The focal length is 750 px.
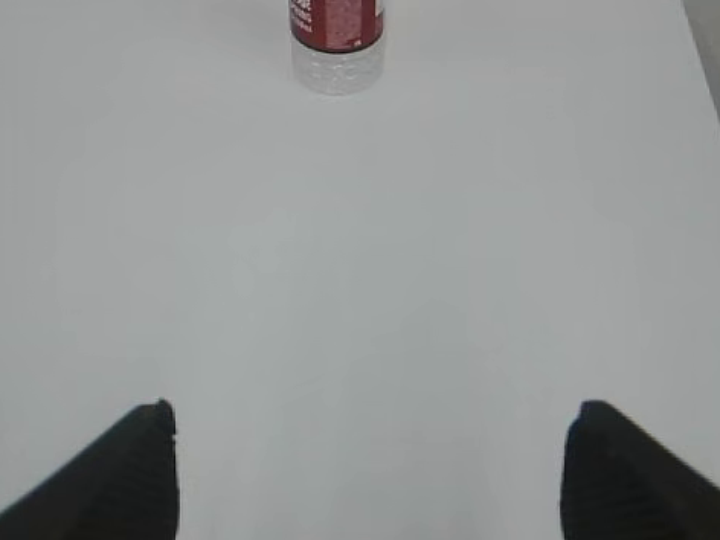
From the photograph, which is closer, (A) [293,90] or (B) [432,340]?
(B) [432,340]

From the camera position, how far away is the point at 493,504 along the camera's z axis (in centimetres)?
33.9

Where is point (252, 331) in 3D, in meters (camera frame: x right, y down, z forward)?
(-0.057, 0.033, 0.396)

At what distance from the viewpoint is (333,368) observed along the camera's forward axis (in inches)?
15.07

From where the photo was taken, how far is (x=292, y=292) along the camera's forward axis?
0.413 meters

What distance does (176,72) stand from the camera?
0.527 meters

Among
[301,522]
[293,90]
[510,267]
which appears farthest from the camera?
[293,90]

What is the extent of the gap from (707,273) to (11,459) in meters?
0.375

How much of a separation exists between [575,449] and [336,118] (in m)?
0.415

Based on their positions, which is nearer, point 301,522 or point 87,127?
point 301,522

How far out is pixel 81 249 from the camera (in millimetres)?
428

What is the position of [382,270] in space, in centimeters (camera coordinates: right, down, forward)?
(1.3, 0.0, 42.2)

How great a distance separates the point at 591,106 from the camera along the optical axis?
514 mm

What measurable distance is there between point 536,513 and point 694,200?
0.234 m

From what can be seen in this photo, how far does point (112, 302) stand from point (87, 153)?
120mm

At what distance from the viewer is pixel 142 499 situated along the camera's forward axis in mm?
101

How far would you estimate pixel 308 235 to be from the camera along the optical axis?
438 mm

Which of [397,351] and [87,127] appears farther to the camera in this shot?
[87,127]

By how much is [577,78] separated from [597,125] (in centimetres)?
5.1

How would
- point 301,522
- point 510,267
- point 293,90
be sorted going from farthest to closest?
point 293,90
point 510,267
point 301,522

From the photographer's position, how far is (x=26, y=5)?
56.7cm

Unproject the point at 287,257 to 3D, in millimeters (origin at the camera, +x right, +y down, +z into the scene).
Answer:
(-41, -7, 429)

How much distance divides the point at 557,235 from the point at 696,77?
0.651 feet
